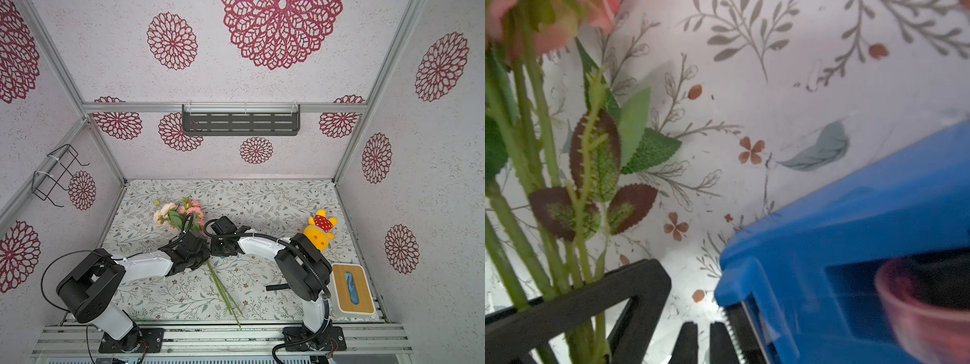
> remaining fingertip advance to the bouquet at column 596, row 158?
37 millimeters
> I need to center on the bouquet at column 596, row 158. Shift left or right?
left
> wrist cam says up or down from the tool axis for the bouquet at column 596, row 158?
up
